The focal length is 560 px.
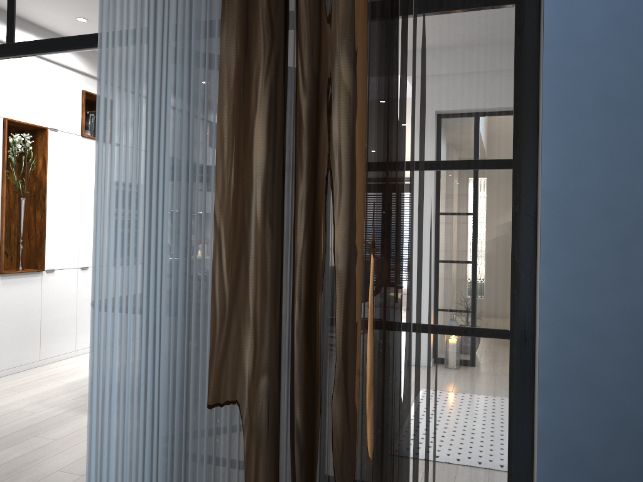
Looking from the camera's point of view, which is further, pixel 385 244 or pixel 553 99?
pixel 553 99

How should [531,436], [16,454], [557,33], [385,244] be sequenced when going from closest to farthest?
[385,244] < [531,436] < [557,33] < [16,454]

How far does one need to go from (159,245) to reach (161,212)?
0.10 m

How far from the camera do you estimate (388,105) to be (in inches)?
59.8

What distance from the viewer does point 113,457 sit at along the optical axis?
70.5 inches

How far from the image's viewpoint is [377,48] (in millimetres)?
1560

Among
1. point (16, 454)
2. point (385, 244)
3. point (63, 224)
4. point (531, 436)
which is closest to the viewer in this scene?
point (385, 244)

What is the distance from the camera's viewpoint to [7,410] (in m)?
4.20

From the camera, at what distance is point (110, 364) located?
180 centimetres

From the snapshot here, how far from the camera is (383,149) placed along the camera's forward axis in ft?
5.07

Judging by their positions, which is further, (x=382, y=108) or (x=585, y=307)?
(x=585, y=307)

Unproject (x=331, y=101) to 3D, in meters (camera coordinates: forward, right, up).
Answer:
(1.51, 0.03, 0.34)

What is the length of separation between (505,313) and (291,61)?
3.24 feet

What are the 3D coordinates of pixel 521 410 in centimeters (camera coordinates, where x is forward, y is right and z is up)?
(165, 59, -54)

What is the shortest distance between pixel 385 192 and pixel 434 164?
0.29 metres

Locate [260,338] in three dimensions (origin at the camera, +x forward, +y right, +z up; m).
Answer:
(1.53, -0.17, -0.31)

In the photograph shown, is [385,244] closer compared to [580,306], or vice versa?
[385,244]

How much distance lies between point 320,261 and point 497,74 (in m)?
0.80

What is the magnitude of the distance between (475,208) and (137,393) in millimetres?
1212

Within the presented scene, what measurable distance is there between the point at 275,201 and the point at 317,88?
34 cm

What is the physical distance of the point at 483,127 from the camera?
1.71 meters

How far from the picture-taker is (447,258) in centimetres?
173

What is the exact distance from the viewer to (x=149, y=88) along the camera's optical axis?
69.5 inches
